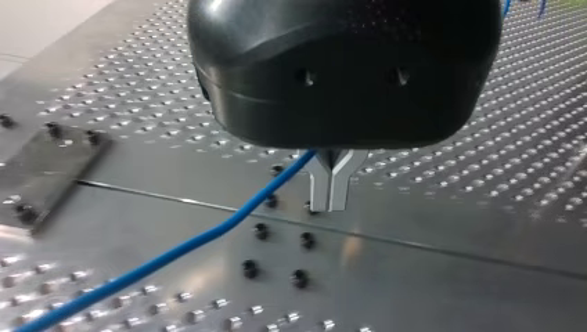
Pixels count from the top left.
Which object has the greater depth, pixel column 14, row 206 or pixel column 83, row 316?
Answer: Pixel column 14, row 206.
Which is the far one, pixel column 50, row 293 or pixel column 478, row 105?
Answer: Pixel column 478, row 105.
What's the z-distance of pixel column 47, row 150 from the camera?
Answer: ~29.8 cm.
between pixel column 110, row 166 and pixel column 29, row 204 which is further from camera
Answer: Pixel column 110, row 166.
